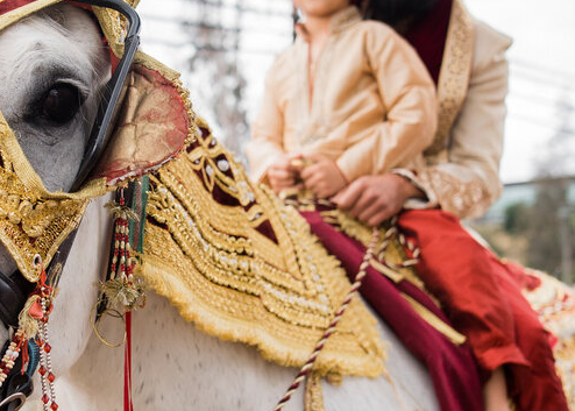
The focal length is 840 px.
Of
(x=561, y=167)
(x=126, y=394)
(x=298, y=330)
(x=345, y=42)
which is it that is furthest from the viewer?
(x=561, y=167)

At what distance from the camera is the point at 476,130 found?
111 inches

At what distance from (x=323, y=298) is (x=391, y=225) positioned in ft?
1.81

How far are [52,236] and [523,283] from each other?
2239 mm

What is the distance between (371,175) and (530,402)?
74 centimetres

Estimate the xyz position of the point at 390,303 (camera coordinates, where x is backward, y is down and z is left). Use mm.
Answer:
(-2115, 245, -254)

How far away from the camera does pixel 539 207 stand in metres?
43.0

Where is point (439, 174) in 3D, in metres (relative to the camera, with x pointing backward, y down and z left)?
(-2.51, -0.09, -0.44)

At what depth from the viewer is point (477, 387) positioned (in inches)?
84.3

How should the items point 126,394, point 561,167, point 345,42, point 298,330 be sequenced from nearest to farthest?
1. point 126,394
2. point 298,330
3. point 345,42
4. point 561,167

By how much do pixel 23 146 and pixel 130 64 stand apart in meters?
0.24

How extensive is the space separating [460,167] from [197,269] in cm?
130

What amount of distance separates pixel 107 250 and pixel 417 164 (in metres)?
1.31

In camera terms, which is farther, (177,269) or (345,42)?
(345,42)

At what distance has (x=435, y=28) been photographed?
9.49 feet

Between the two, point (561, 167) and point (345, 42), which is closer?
point (345, 42)

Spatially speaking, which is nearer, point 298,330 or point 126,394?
point 126,394

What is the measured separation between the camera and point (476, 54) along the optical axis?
2888 mm

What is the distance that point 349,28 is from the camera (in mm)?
2668

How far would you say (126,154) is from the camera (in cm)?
132

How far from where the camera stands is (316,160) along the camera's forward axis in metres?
2.42

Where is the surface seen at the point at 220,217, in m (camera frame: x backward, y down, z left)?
(-1.76, 0.02, 0.14)

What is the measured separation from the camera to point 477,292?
2208 mm
